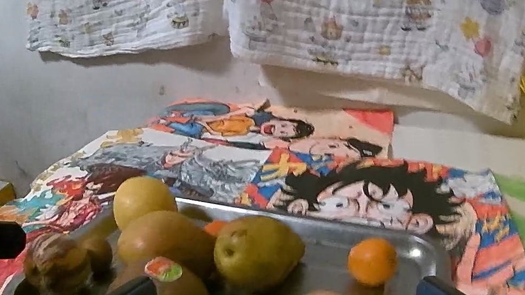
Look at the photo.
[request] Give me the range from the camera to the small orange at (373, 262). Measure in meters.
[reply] 0.267 m.
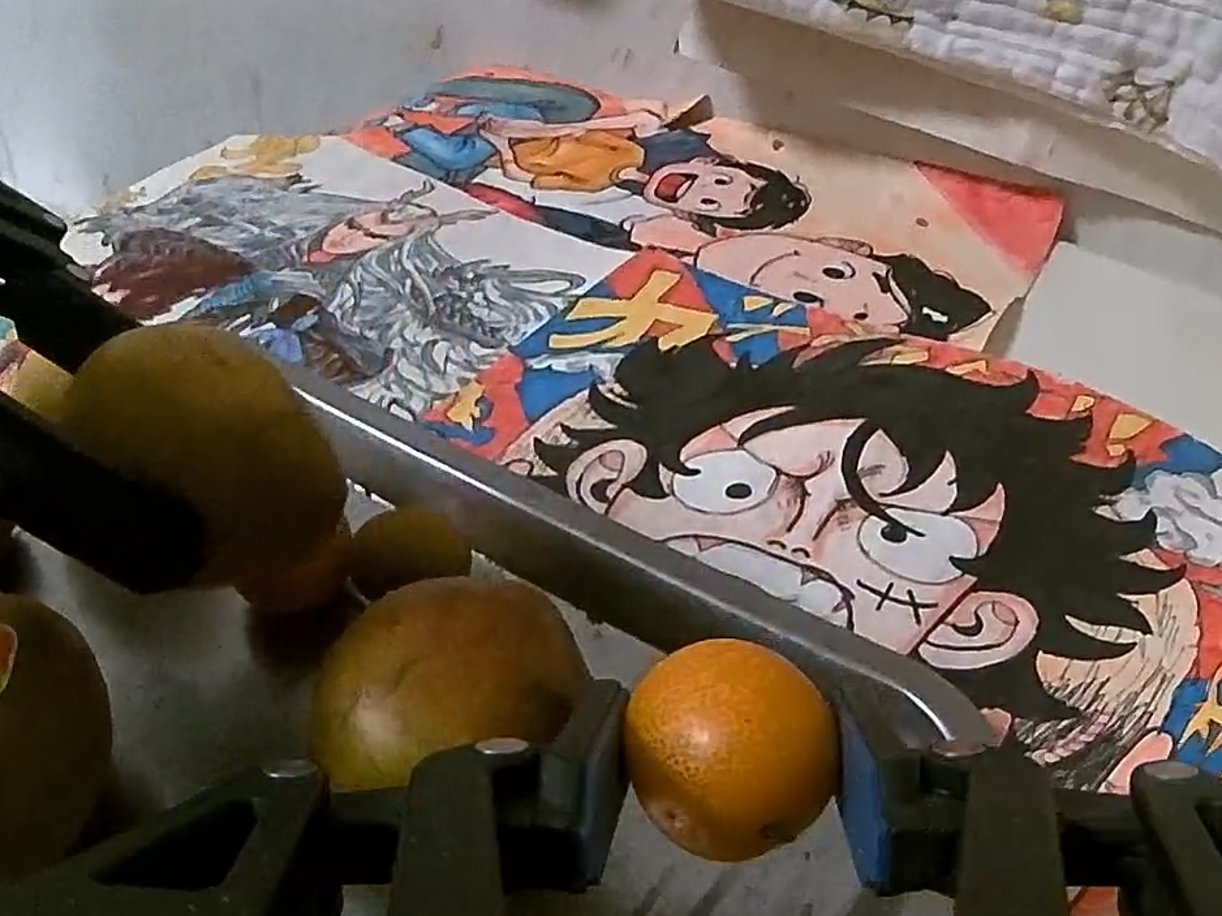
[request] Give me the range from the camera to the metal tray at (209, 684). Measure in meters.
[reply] 0.199 m.
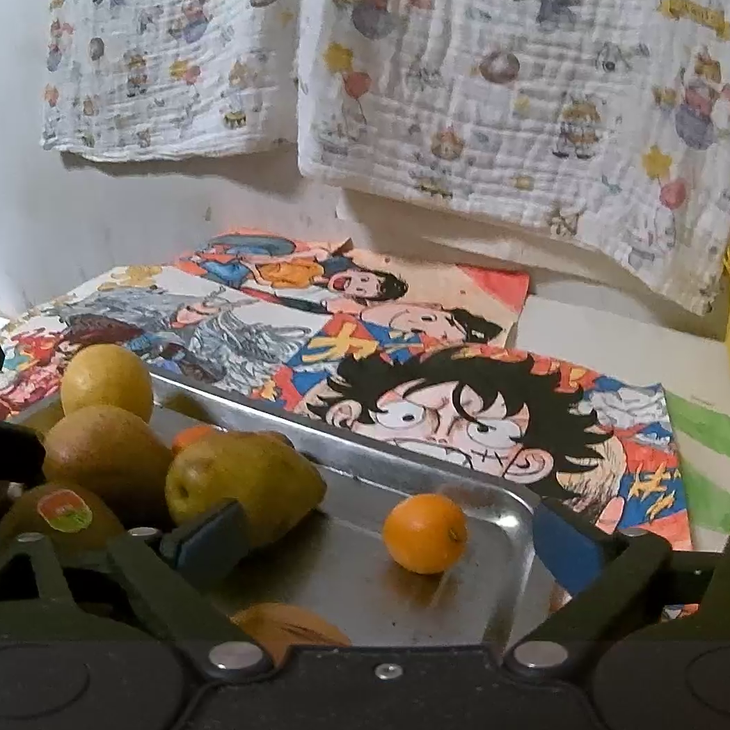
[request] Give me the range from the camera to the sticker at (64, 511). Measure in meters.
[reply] 0.155 m.
